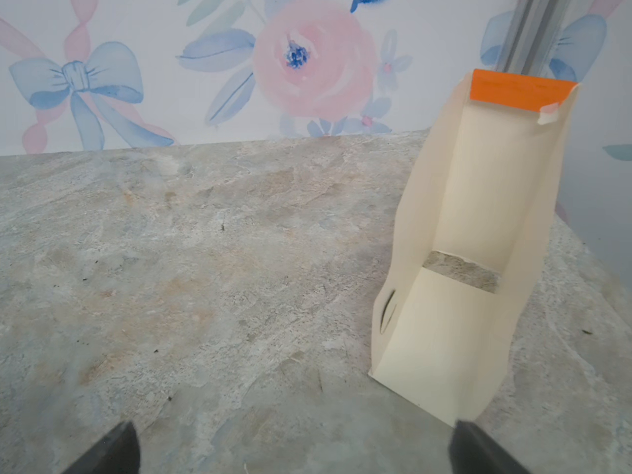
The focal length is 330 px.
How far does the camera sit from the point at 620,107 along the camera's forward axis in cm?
31.4

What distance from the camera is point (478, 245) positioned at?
25.9 cm

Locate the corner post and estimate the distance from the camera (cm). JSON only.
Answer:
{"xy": [535, 12], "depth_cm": 37.4}

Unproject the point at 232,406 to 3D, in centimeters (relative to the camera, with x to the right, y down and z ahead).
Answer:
(-5.0, 9.4, 18.8)

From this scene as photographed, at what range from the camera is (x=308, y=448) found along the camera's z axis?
17.4 centimetres

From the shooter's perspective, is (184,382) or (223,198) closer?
(184,382)

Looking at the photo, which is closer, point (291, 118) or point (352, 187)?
point (352, 187)

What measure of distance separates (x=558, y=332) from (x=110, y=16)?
0.483 metres

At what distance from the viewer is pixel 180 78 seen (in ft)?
1.272

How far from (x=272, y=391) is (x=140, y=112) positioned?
0.364 meters

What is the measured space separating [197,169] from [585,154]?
1.323ft

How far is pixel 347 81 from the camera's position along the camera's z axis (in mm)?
414

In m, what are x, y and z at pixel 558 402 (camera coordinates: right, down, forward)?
(0.139, 0.090, 0.197)

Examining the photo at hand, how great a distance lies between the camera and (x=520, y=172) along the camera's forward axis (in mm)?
212

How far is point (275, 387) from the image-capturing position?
19.7 cm

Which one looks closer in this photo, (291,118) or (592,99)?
(592,99)

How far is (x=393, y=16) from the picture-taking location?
38.1cm

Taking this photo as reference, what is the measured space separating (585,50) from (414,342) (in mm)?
333
